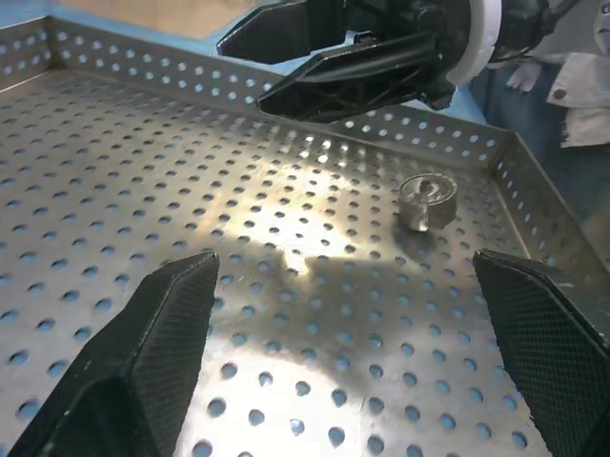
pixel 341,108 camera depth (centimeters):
16.5
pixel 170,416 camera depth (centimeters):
6.9
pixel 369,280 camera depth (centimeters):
19.9
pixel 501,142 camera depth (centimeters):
32.0
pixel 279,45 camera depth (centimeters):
19.5
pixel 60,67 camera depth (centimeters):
31.7
